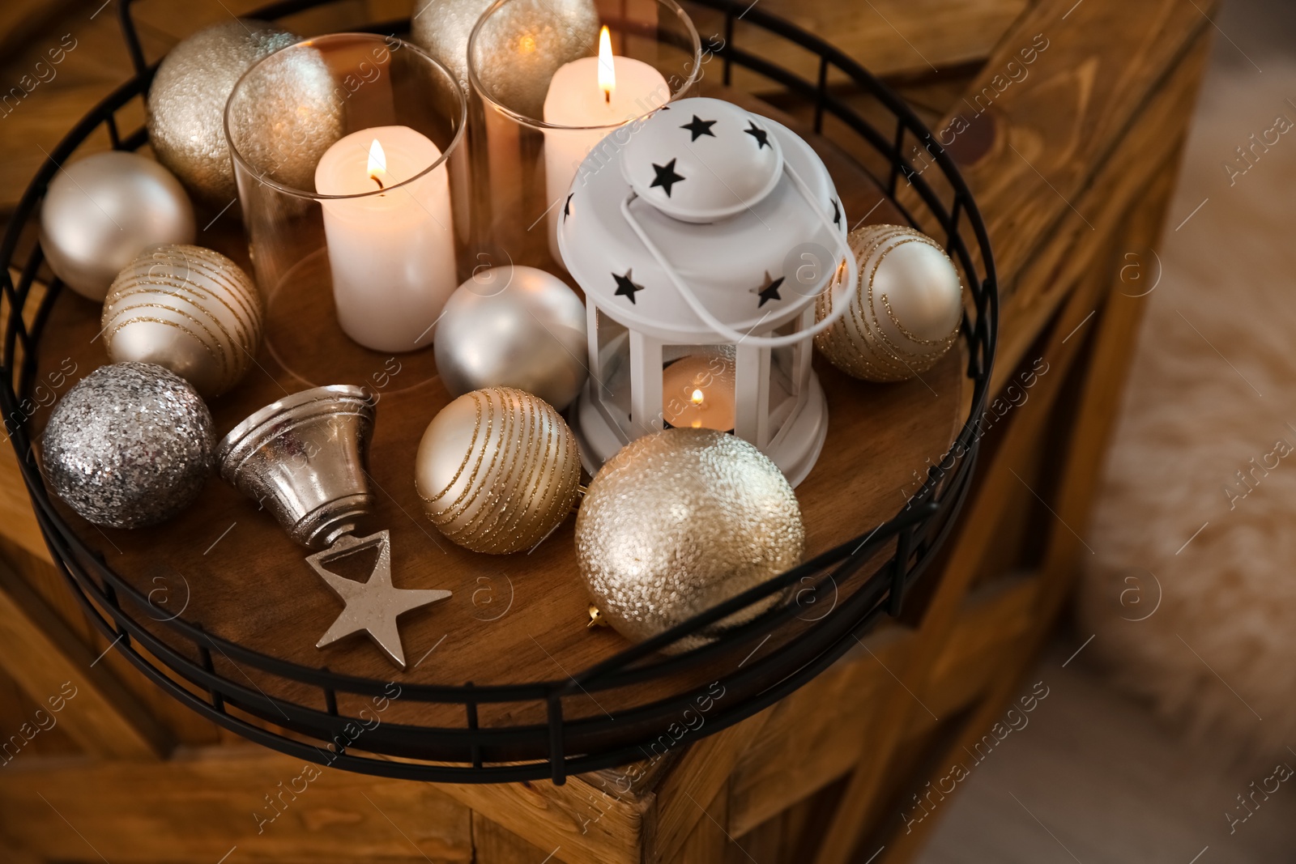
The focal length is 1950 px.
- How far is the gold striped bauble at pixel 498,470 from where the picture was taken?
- ~69 centimetres
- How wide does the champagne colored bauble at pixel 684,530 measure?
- ~8 centimetres
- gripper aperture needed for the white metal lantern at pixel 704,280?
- ~10 centimetres
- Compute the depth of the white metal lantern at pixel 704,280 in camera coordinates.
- ~67 centimetres
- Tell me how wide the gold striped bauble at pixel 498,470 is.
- ~6 centimetres
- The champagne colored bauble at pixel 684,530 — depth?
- ~66 centimetres
